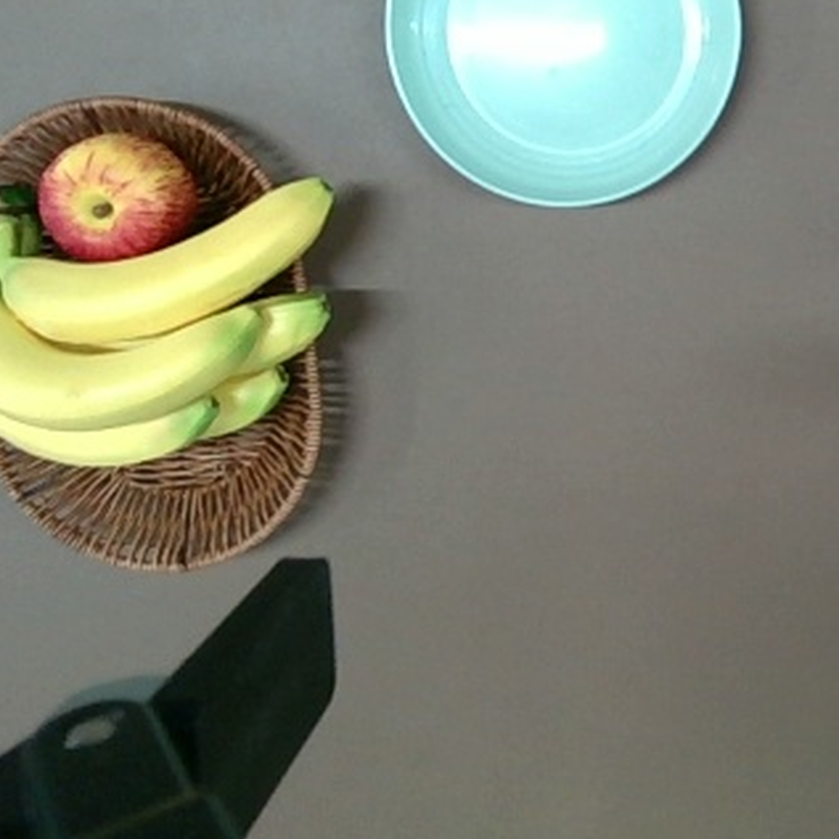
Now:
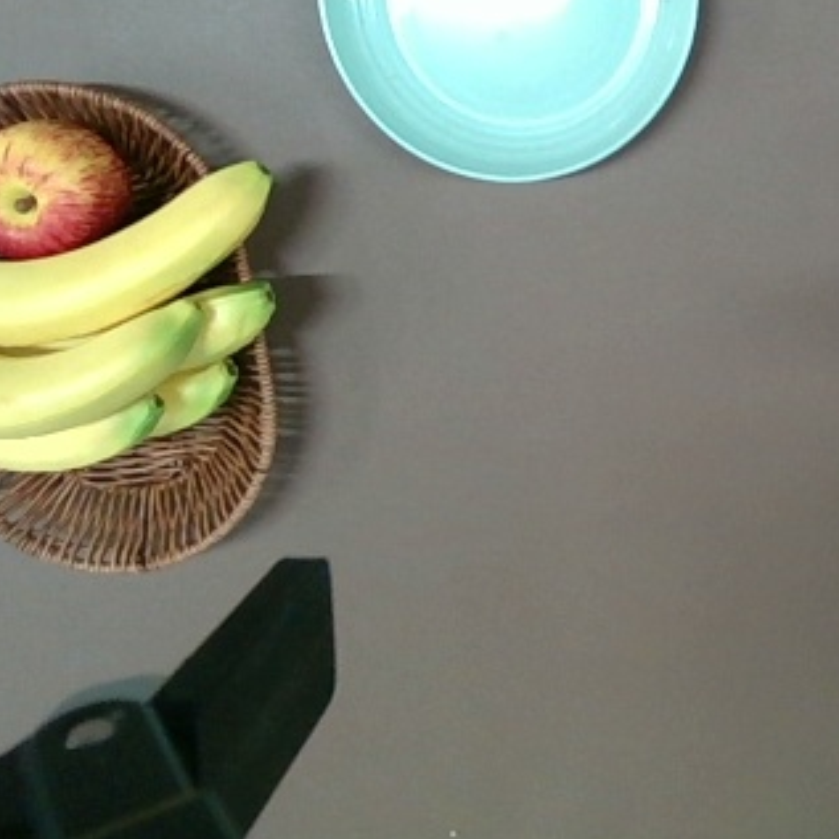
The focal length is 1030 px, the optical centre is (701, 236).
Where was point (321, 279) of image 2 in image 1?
[370, 294]
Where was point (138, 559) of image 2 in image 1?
[179, 559]
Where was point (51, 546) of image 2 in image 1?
[96, 543]
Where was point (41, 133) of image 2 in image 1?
[121, 144]
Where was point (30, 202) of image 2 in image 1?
[107, 208]
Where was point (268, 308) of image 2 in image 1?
[323, 317]
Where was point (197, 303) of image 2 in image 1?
[257, 309]
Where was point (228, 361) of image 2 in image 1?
[280, 368]
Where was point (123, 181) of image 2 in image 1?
[191, 193]
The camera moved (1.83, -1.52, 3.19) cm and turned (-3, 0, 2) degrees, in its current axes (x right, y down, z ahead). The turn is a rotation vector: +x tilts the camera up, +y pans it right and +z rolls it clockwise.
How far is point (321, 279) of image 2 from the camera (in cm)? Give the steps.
Match in image 1: (370, 294)
Lens distortion: small
Corrected for the turn = (370, 294) rotated by (3, 0, -2) degrees = (372, 252)
Shift in x = 372 - 321 = 51 px
Pixels from centre = 372 - 701 = -329 px
Depth = (focal length · move right - pixels from centre · move ahead) / shift = (1030 · 1.83 - (-329) · 3.19) / 51 = (1884.9 - (-1049.51)) / 51 = 2934.41 / 51 = 57.5 cm
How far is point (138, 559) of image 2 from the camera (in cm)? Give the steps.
Match in image 1: (179, 559)
Lens distortion: small
Corrected for the turn = (179, 559) rotated by (3, 0, -2) degrees = (197, 518)
Shift in x = 197 - 138 = 59 px
Pixels from centre = 197 - 701 = -504 px
Depth = (focal length · move right - pixels from centre · move ahead) / shift = (1030 · 1.83 - (-504) · 3.19) / 59 = (1884.9 - (-1607.76)) / 59 = 3492.66 / 59 = 59.2 cm
